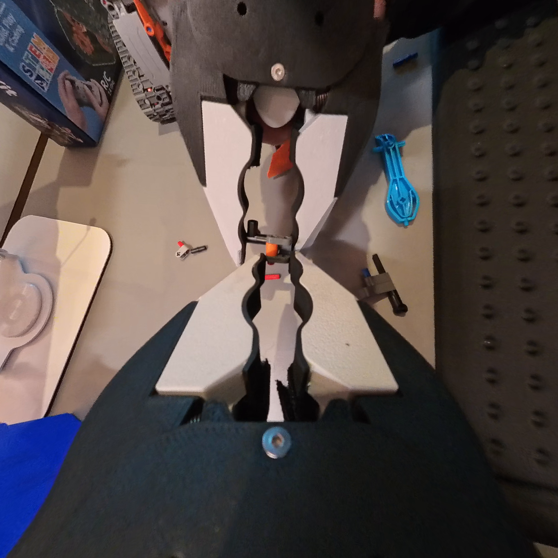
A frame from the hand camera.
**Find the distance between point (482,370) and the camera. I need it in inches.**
That's 6.3 inches.

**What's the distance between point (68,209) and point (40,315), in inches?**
5.3 inches or so.

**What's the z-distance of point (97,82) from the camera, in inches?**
About 12.1 inches.

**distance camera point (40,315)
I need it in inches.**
It's 10.3 inches away.

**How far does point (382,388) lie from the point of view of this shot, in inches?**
Roughly 2.5 inches.

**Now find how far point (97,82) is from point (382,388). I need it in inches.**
My estimate is 18.2 inches.

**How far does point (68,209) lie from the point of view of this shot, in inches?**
Its depth is about 11.9 inches.

